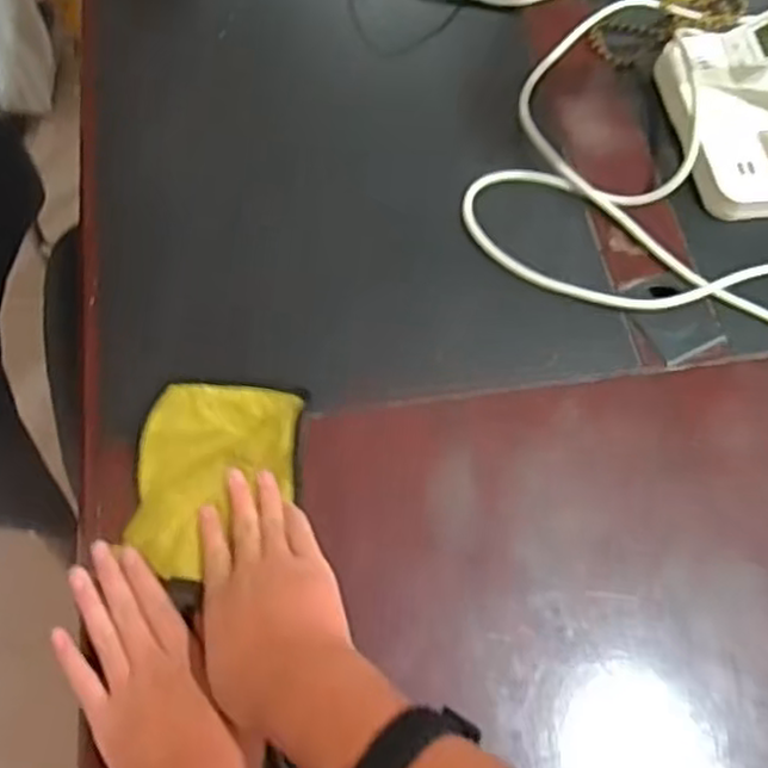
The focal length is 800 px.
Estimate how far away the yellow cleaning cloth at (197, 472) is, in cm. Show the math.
Opposite edges: (193, 382), (193, 610)
True span ≈ 15.9 cm
Span in the image = 610 - 382 = 228 px
Distance = focal length * true span / span in the image = 800 * 15.9 / 228 = 55.8 cm
